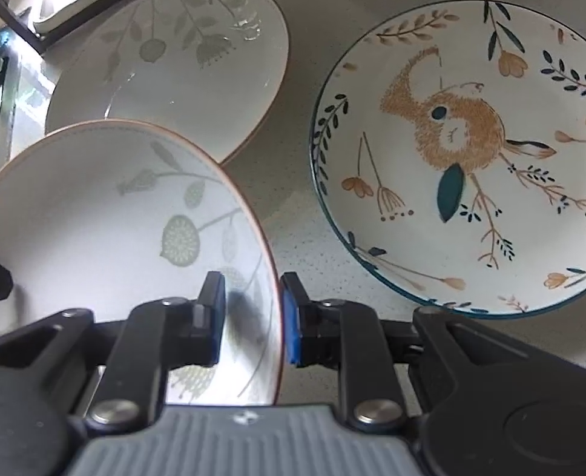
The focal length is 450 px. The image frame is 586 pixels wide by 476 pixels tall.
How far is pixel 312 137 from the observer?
22.4 centimetres

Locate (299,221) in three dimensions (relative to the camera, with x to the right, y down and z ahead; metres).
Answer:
(0.004, -0.009, 0.247)

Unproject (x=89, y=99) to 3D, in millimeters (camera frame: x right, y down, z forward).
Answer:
(-158, -106, 311)

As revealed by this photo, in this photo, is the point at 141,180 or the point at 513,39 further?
the point at 513,39

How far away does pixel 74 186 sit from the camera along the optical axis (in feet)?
0.586

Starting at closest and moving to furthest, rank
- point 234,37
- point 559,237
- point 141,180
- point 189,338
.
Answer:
1. point 189,338
2. point 141,180
3. point 559,237
4. point 234,37

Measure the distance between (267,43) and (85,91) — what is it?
0.153 m

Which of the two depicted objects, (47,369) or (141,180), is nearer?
(47,369)

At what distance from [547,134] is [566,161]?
0.74 inches

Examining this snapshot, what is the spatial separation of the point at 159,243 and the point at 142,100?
176 mm

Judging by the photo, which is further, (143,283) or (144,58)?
(144,58)

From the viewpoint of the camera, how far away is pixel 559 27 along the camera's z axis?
20.0 cm

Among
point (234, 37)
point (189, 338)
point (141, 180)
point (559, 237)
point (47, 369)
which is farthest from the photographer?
point (234, 37)

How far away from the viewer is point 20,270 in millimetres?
185

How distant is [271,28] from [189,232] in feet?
0.534

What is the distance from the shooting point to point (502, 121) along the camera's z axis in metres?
0.225

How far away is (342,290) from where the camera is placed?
229mm

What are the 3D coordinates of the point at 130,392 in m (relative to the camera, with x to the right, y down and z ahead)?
(-0.024, 0.024, 0.062)

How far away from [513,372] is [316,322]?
0.155ft

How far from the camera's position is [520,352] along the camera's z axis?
7.4cm

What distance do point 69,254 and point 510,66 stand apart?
0.839 feet

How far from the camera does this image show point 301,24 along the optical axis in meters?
0.295

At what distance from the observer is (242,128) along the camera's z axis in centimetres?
27.5
